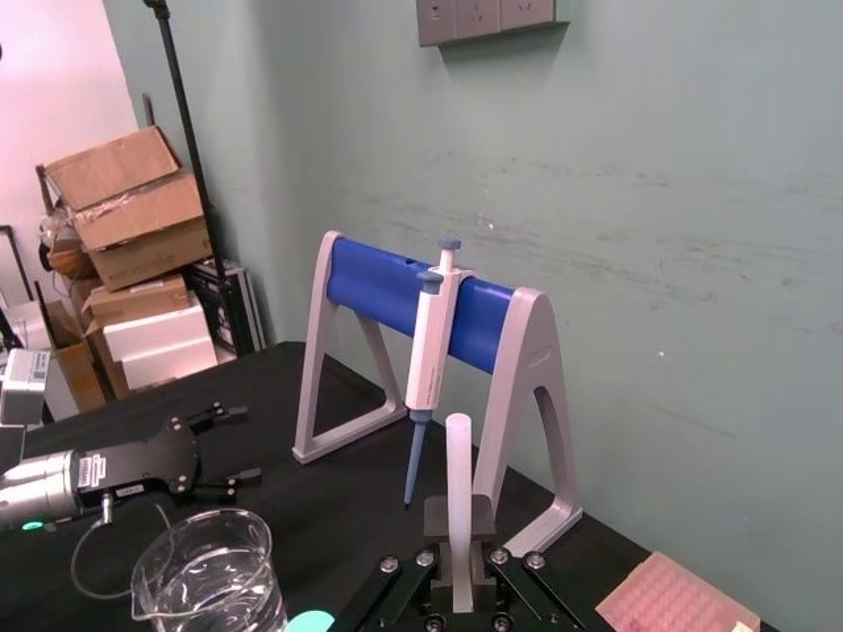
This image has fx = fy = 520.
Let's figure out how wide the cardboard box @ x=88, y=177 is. 0.146 m.
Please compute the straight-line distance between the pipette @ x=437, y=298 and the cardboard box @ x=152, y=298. 1.584 m.
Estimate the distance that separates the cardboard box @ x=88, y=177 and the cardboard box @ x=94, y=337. 0.512 m.
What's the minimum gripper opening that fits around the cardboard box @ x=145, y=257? 0.144 m.
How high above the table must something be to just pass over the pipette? 0.276 m.
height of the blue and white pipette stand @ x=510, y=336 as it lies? 0.272 m.
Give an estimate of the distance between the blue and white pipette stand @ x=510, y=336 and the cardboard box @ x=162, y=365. 1.663 m.
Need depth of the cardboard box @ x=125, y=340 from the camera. 1.670 m.
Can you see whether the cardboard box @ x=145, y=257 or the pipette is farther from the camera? The cardboard box.
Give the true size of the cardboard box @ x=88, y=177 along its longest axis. 0.341 m.
